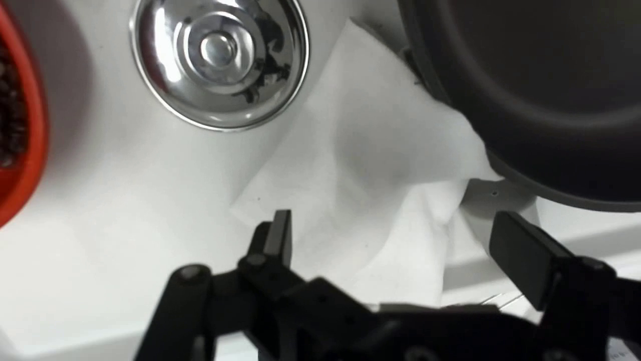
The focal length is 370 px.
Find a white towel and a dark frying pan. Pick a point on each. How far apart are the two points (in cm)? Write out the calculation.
White towel: at (381, 146), depth ≈ 21.8 cm
Dark frying pan: at (550, 65), depth ≈ 22.0 cm
Gap in the image plane ≈ 11.2 cm
Depth gap = 22.0 − 21.8 = 0.2 cm
Straight-line distance = √(gap in the image plane² + depth gap²) = √(11.2² + 0.2²) = 11.2 cm
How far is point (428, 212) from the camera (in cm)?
23.5
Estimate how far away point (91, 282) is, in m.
0.249
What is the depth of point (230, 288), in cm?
11.0
